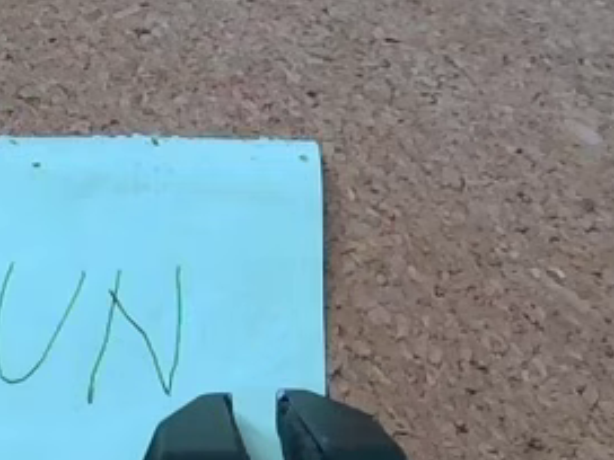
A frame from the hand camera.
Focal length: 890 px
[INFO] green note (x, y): (118, 357)
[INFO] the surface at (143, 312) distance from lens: 11 cm.
